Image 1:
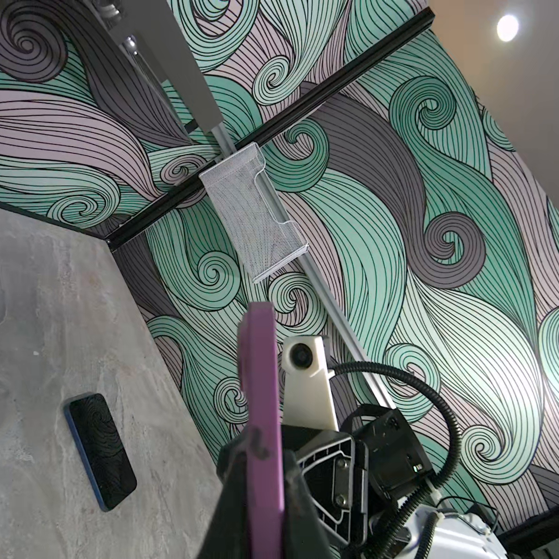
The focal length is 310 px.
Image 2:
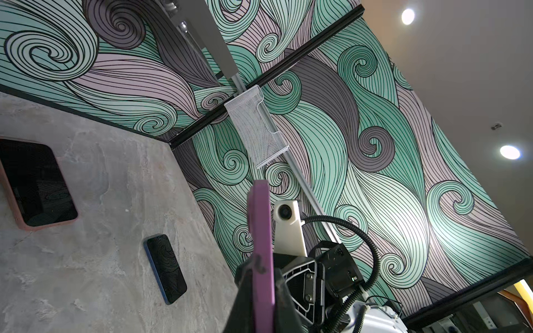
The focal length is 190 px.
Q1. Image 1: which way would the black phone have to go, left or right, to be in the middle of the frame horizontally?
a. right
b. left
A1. a.

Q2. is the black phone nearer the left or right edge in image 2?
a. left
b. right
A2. a.

